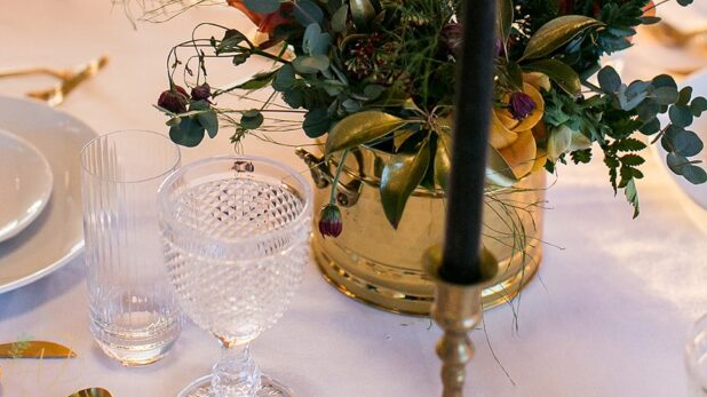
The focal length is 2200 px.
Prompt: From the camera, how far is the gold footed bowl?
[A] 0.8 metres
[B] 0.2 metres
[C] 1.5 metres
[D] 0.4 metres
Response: [C]

